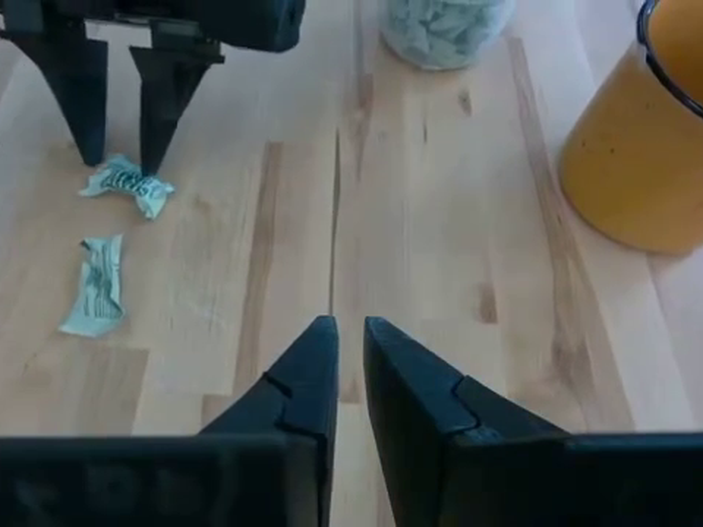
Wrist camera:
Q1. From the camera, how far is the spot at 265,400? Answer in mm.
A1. 67 millimeters or so.

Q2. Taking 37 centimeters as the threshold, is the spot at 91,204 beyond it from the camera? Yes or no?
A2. No.

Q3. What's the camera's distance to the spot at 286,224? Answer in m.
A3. Estimated at 0.267 meters.

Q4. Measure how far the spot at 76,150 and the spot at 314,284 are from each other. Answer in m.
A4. I'd say 0.170 meters.

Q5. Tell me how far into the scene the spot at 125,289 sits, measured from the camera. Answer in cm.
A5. Roughly 24.1 centimeters.

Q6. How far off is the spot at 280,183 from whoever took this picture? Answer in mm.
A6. Maybe 279 millimeters.

